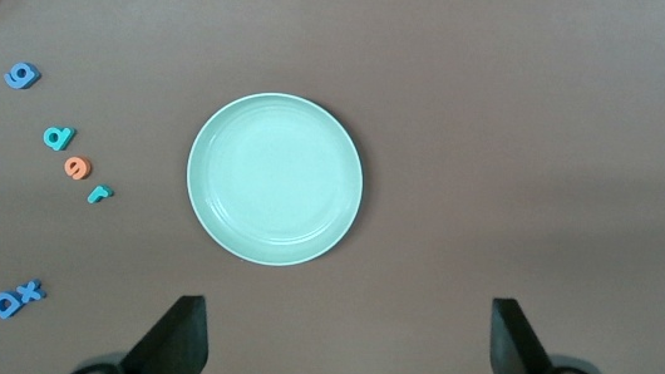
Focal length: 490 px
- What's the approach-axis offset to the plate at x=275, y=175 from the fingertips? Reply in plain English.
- About 40.0cm, forward only.
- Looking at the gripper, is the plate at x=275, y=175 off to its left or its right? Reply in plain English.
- Left for the plate at x=275, y=175.
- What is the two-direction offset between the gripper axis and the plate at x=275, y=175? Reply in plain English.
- Shift 11.4cm left and 3.6cm down.
